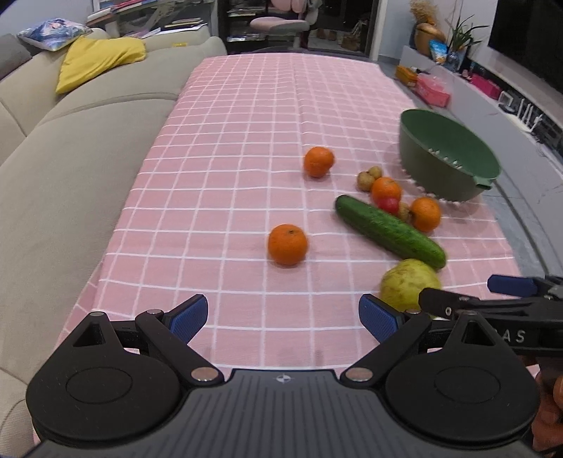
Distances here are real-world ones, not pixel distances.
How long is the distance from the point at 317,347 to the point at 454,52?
101.95 inches

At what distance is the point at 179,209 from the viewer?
33.7cm

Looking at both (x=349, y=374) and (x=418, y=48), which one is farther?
(x=418, y=48)

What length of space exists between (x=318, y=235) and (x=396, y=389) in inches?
10.60

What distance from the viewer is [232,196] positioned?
352 millimetres

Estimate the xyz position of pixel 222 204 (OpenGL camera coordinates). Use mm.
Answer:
(-84, 41, -343)

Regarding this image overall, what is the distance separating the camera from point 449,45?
1582mm

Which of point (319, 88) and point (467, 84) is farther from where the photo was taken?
point (467, 84)

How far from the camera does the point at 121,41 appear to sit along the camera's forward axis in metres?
0.834

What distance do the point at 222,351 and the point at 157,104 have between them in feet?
2.103

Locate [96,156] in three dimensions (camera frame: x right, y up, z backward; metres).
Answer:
(-0.382, 0.158, -0.417)

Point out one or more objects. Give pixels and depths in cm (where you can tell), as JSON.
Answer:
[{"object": "pink checked tablecloth", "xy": [229, 176], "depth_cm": 37.8}, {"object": "orange", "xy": [288, 244], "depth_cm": 27.1}, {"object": "yellow cushion", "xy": [100, 58], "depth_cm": 74.5}, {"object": "plant", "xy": [460, 38]}, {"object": "guava", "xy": [407, 283], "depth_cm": 21.9}, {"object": "beige sofa", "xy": [70, 158], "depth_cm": 41.0}]

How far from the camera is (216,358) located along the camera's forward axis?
0.740ft

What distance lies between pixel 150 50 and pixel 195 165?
4.090 feet

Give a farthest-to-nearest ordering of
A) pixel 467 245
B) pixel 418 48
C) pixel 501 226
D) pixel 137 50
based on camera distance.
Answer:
1. pixel 418 48
2. pixel 501 226
3. pixel 137 50
4. pixel 467 245

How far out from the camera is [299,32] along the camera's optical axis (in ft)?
5.807

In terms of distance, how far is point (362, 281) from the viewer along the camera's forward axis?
28.2 cm

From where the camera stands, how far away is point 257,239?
0.311 m
